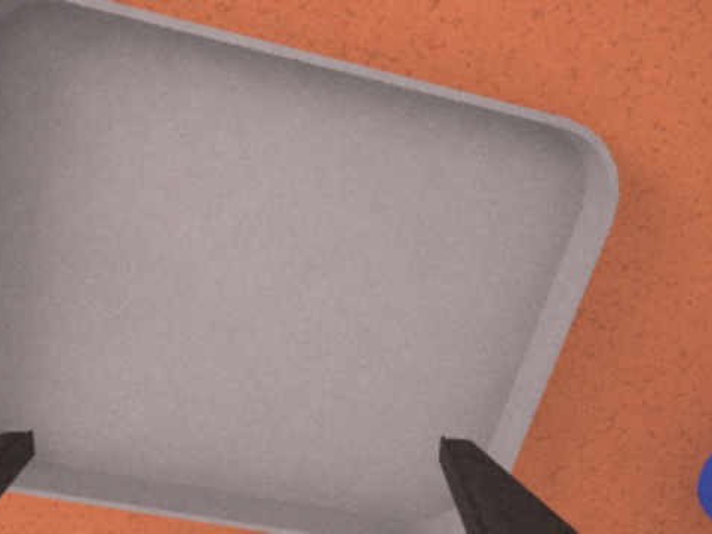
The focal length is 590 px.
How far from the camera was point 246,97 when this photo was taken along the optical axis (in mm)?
210

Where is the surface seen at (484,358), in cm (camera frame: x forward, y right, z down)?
(25.6, 5.5, 3.9)

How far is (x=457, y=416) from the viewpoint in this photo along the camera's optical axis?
10.39 inches

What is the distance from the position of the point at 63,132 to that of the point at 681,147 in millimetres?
235

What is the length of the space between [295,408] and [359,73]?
0.141 meters

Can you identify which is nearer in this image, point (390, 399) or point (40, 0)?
point (40, 0)

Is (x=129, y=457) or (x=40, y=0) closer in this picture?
(x=40, y=0)

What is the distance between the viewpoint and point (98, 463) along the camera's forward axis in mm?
251

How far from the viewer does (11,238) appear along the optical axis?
21.5cm

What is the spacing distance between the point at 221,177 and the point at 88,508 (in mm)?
168

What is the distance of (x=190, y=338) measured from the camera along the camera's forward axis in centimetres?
23.7

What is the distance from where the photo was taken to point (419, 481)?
0.895ft

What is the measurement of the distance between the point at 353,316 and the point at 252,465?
84 millimetres

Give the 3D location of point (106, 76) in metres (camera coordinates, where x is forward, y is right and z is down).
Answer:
(0.201, -0.089, -0.068)

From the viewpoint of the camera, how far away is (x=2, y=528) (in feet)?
0.850

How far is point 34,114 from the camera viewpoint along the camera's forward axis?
0.664ft
